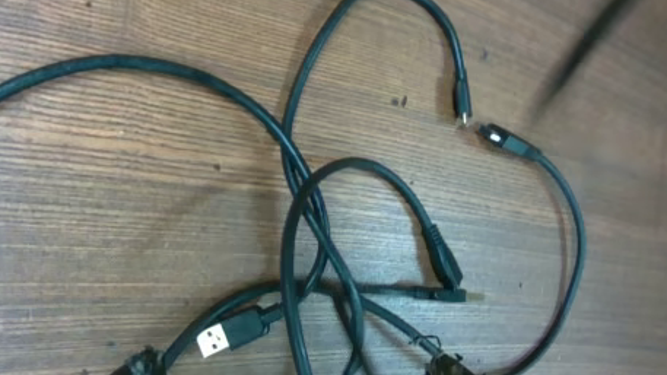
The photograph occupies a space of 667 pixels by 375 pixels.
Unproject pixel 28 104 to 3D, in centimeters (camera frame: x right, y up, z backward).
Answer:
(-12.1, 3.3, -18.0)

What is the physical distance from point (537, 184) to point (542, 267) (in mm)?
59

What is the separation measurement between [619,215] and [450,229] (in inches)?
7.36

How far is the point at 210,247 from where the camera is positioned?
8.49 inches

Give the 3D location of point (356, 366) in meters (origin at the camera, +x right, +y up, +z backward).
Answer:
(0.012, -0.097, -0.251)

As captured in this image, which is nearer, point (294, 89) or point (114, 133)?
point (114, 133)

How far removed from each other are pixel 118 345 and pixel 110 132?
0.09 m

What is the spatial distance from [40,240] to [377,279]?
167 mm

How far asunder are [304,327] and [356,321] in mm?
29

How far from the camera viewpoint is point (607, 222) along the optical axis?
38.4 cm

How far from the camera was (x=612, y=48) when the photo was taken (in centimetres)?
39.7

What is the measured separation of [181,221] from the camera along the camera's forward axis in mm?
209

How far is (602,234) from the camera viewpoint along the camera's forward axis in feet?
1.25

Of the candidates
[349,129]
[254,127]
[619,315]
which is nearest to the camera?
[254,127]

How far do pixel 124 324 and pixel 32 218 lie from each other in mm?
57

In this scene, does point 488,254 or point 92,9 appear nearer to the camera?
point 92,9

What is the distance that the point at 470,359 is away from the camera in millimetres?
299

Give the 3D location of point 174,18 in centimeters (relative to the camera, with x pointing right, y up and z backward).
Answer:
(-7.2, 7.6, -21.3)

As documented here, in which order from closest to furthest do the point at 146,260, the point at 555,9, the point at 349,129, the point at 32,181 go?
1. the point at 32,181
2. the point at 146,260
3. the point at 349,129
4. the point at 555,9

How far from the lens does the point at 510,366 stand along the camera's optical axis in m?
0.32

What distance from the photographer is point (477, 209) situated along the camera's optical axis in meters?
0.31

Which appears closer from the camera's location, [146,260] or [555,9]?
[146,260]

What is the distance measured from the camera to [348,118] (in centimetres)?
25.9
